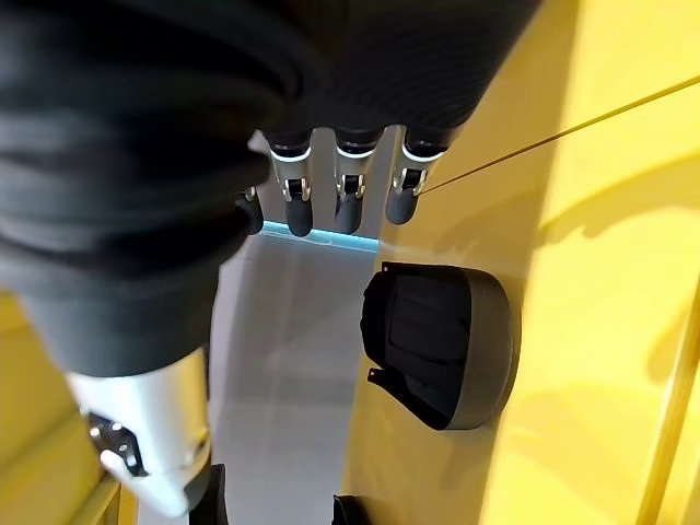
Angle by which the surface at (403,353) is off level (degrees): 6 deg
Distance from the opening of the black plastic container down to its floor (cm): 3.5 cm
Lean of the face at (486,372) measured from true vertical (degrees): 2 deg
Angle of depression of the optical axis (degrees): 16 deg
